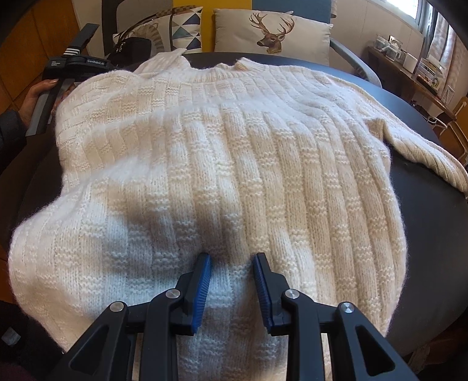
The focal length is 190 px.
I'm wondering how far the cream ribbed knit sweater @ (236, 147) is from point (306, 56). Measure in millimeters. 789
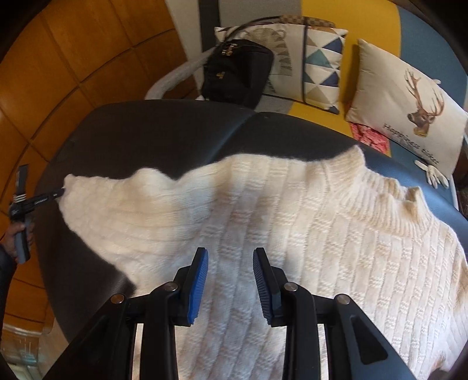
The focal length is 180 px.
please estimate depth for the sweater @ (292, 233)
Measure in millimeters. 151
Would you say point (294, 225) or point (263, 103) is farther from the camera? point (263, 103)
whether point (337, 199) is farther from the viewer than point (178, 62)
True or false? false
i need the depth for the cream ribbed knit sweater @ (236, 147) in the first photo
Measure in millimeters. 139
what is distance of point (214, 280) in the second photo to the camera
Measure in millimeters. 145
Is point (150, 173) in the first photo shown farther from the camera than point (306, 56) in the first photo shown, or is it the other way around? point (306, 56) in the first photo shown
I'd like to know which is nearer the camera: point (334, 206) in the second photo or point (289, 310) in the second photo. point (289, 310) in the second photo
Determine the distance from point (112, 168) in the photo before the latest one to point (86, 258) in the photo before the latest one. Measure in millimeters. 85
